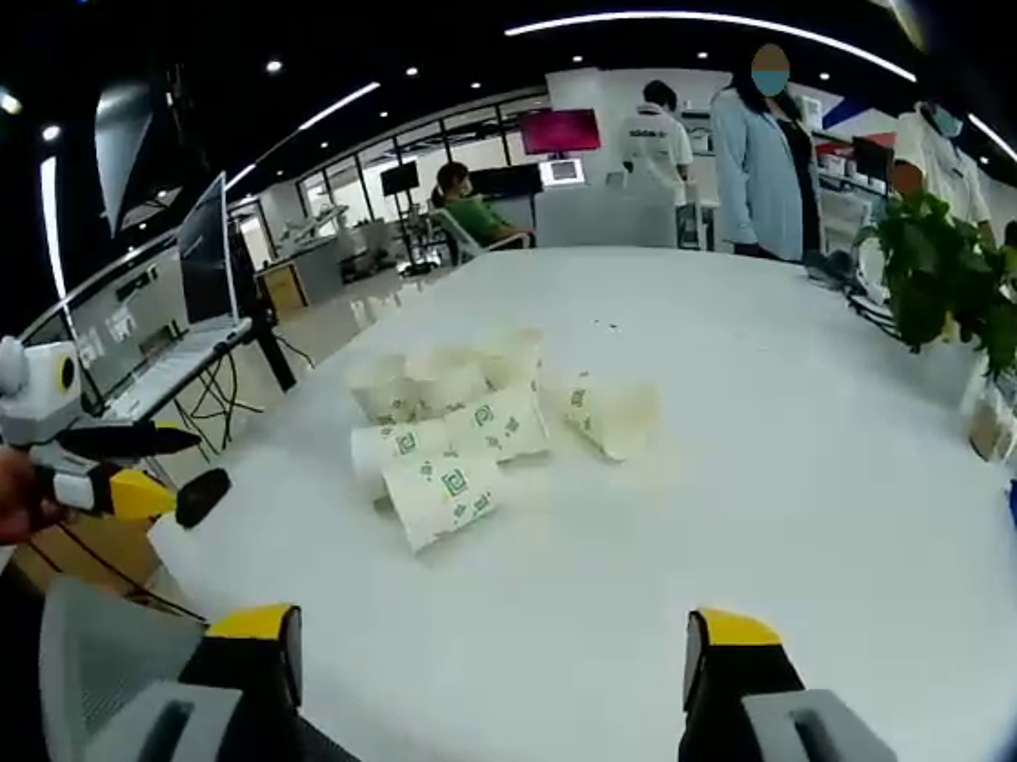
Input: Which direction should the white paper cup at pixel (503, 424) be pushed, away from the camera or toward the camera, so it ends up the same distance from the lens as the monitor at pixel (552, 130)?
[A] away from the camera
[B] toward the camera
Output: [A] away from the camera
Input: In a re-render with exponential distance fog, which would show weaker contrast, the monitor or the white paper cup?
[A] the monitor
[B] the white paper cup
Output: [A] the monitor
